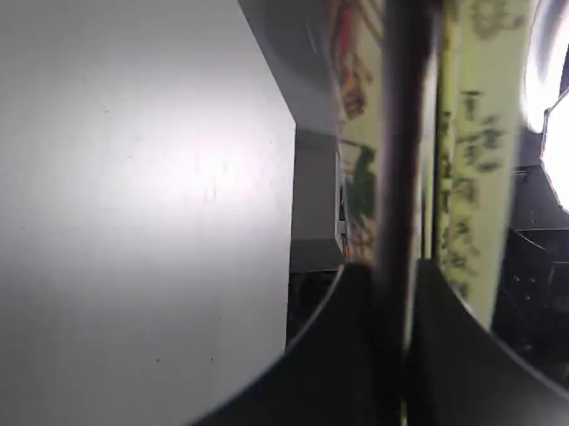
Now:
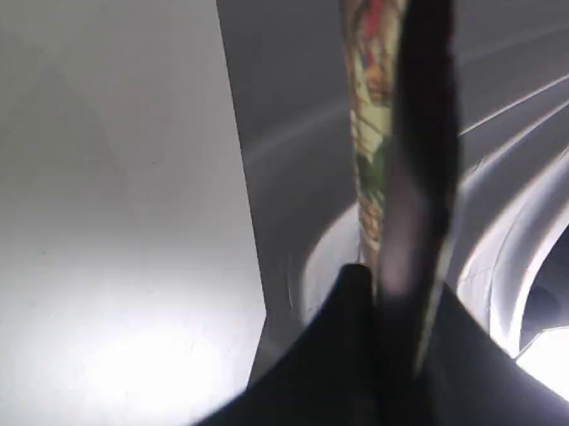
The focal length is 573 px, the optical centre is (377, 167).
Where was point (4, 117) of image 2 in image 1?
out of view
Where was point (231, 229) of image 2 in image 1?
[224, 42]
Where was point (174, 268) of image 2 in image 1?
[156, 113]
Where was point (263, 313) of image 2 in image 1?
[292, 123]
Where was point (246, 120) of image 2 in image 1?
out of view
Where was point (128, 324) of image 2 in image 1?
[110, 203]
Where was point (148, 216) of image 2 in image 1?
[84, 58]
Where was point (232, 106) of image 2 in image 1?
out of view
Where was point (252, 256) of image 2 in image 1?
[261, 66]
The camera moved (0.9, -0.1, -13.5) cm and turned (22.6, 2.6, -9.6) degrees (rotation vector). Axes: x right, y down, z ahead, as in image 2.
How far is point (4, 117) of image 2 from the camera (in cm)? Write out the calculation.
Same point in image 1: out of view, so can't triangulate
Depth ~ 25.6 cm
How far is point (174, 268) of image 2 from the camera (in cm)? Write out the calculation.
Same point in image 1: (156, 113)
Lens distortion: small
With the camera's turn undone = (156, 113) rotated by (-22.6, -2.6, 9.6) degrees = (112, 303)
Shift in x = 112 - 174 = -62 px
Pixels from centre = 112 - 377 = -265 px
Depth = (focal length * move right - pixels from centre * move ahead) / shift = (573 * 0.9 - (-265) * (-13.5)) / (-62) = (515.7 - 3577.5) / (-62) = -3061.8 / (-62) = 49.4 cm
